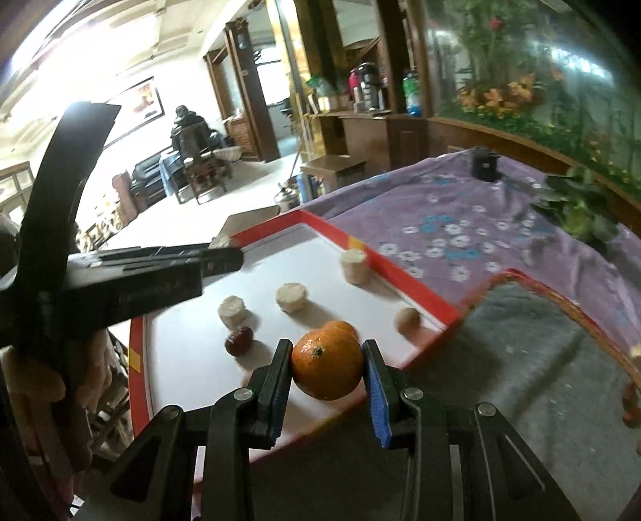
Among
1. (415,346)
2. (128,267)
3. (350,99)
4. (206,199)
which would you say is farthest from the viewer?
(206,199)

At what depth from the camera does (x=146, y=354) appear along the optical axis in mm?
210

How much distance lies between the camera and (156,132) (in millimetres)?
3084

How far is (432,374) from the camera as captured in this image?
6.59 inches

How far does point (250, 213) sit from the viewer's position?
41.72 inches

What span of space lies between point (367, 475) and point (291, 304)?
0.152 meters

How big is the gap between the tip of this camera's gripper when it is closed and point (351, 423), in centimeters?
6.6

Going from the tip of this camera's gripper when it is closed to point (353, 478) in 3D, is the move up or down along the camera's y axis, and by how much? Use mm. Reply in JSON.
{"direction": "down", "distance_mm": 90}

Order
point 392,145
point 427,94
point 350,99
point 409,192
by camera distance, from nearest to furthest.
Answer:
1. point 409,192
2. point 427,94
3. point 392,145
4. point 350,99

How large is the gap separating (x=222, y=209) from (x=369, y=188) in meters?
2.379

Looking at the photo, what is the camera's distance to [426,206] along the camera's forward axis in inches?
13.75

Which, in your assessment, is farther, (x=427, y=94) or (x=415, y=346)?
(x=427, y=94)

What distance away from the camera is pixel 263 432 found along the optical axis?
0.064 meters

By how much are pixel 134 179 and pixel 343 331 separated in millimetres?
4978

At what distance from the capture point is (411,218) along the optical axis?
0.333 m

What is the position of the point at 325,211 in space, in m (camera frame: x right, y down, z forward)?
(0.004, -0.116, 0.377)

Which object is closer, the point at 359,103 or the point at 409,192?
the point at 409,192

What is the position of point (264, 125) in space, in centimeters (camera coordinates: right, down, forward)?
(-87.3, -238.3, 306.9)

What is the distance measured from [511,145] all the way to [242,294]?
135.1cm

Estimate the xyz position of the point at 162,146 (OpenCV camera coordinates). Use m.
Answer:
(-2.959, -2.541, 3.301)

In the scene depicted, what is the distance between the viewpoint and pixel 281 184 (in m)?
2.003

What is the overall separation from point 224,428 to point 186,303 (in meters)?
0.244

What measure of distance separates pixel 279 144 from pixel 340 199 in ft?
12.804

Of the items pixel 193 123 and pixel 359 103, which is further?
pixel 193 123

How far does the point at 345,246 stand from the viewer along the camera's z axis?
280 millimetres

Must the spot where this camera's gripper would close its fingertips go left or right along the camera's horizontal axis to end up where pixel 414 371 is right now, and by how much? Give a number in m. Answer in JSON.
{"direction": "right", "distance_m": 0.068}

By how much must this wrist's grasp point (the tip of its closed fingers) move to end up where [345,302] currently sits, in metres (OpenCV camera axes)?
(0.020, -0.020, 0.103)
